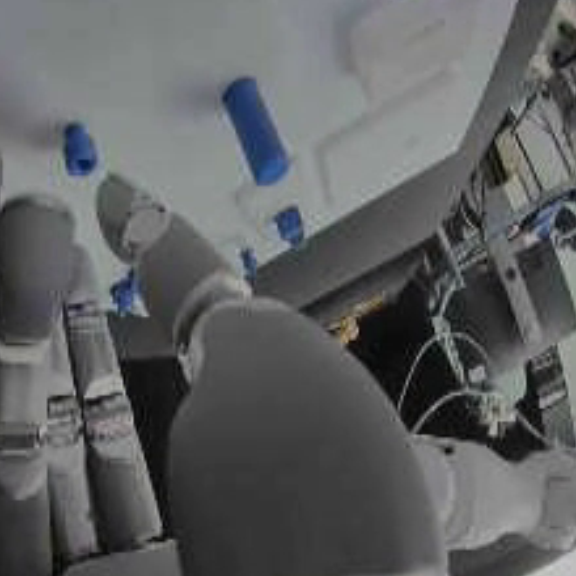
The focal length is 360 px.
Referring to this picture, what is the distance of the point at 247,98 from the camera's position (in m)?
0.14

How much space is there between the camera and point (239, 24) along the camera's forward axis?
5.32 inches

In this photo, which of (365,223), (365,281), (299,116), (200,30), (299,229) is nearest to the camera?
(200,30)

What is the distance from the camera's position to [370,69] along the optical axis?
202 millimetres

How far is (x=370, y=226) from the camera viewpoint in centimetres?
50.4

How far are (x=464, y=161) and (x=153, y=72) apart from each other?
0.44 meters

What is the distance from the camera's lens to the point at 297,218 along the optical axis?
0.29 meters

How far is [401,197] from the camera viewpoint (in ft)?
1.50

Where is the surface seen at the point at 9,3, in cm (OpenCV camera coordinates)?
(-7.4, -7.3, 7.0)

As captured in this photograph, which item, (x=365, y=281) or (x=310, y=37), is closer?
(x=310, y=37)

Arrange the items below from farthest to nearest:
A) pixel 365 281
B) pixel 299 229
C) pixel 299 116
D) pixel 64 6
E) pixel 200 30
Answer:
pixel 365 281, pixel 299 229, pixel 299 116, pixel 200 30, pixel 64 6

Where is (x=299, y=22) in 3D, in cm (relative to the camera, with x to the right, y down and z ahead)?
(1.2, -9.7, 15.1)

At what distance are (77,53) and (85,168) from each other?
0.118 ft

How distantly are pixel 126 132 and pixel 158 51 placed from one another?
3.8cm

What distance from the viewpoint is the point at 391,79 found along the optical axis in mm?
219

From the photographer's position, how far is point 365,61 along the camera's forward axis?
194mm

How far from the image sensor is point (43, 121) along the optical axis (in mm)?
112

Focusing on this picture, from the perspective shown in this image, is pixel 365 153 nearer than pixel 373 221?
Yes

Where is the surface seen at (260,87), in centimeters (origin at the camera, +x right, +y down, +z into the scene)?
(-1.0, -8.2, 17.4)

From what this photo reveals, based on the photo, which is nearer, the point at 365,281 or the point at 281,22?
the point at 281,22

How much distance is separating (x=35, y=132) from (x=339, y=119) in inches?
7.21

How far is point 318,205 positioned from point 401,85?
13.0 centimetres

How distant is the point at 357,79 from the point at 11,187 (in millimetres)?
195
